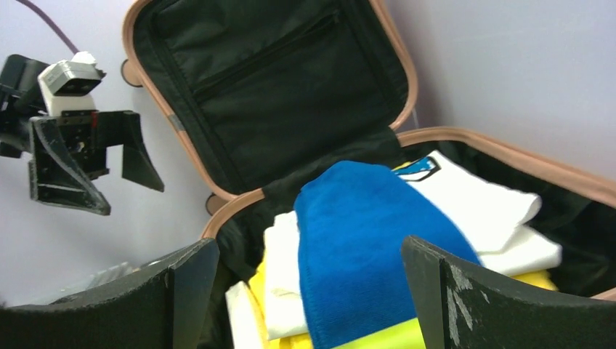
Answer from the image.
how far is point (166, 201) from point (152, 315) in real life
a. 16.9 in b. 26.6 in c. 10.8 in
b

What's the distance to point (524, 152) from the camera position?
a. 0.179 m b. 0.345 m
b

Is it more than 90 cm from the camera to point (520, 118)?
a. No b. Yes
a

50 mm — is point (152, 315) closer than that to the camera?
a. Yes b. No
b

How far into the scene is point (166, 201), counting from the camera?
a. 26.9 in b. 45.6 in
a

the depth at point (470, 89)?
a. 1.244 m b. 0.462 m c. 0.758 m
b

